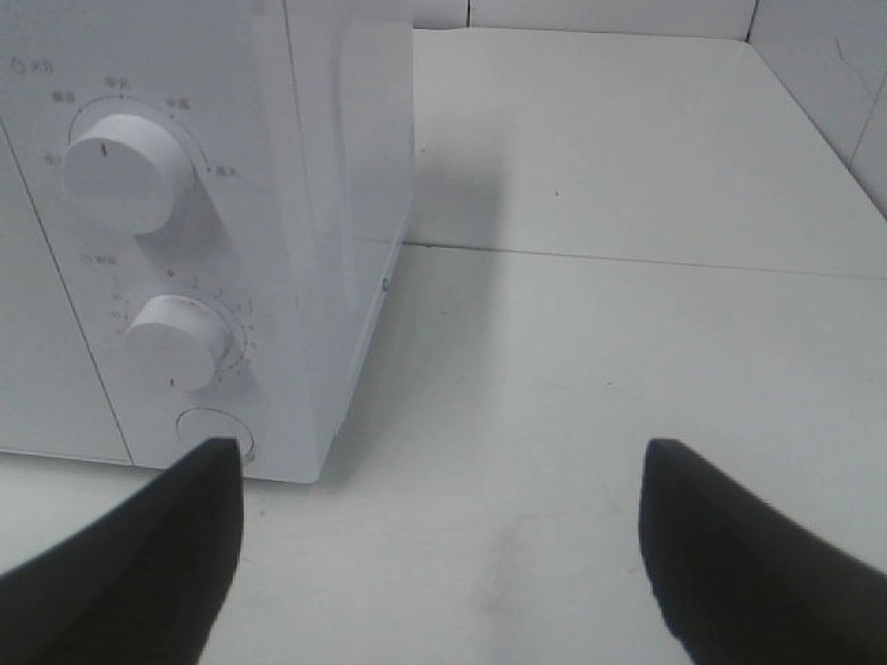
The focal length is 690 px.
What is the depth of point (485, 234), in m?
0.56
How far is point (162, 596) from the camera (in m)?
0.09
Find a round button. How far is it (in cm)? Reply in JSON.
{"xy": [128, 172], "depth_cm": 22.2}
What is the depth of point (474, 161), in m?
0.66
